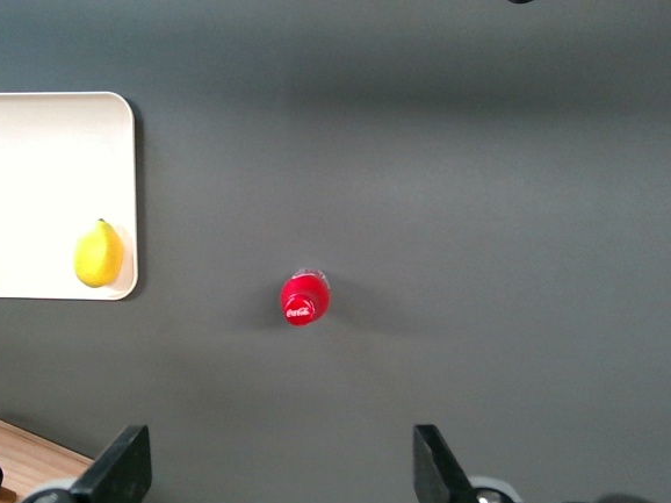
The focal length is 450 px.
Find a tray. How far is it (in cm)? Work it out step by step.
Position in the image: (27, 167)
Endpoints: (33, 93), (33, 297)
Apparent size = 297 - 93 = 204 px
Actual size ~ 26.7 cm
Depth = focal length * actual size / apparent size = 450 * 26.7 / 204 = 58.9 cm
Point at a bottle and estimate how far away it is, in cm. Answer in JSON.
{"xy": [305, 293], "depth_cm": 41.2}
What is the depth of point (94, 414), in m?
0.61
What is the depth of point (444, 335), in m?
0.57
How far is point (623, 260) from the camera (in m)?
0.55
